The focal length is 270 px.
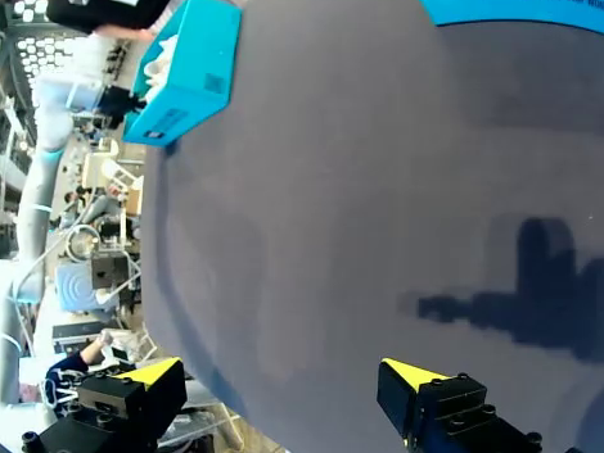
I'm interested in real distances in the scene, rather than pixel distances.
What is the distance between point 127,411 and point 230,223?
43.2cm

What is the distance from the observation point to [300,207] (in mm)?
364

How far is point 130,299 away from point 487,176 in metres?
3.569

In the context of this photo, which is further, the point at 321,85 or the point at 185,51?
the point at 185,51

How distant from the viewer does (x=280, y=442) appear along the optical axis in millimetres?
364

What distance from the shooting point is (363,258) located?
0.981ft

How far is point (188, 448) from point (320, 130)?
315.1cm

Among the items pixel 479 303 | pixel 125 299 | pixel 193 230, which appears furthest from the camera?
pixel 125 299

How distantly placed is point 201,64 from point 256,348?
0.546m

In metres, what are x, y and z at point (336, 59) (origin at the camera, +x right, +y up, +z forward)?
(0.051, 0.240, 0.331)

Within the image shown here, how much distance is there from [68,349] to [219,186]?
5484 millimetres

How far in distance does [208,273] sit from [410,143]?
44.0cm

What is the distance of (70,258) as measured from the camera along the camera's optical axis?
2.380 metres

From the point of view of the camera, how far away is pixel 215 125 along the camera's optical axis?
20.90 inches

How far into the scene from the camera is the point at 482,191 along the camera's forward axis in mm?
215

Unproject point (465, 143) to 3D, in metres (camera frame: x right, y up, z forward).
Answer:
(0.162, 0.088, 0.225)

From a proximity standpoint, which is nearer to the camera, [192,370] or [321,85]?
[321,85]

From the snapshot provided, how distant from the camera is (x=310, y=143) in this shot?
0.358 m

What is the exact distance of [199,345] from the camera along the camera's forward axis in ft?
1.811

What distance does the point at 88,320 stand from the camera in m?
3.749

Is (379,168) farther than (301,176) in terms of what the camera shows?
No

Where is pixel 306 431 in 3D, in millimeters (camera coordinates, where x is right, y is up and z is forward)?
(13, -315, 330)

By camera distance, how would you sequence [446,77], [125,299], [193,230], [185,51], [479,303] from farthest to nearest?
1. [125,299]
2. [193,230]
3. [185,51]
4. [446,77]
5. [479,303]
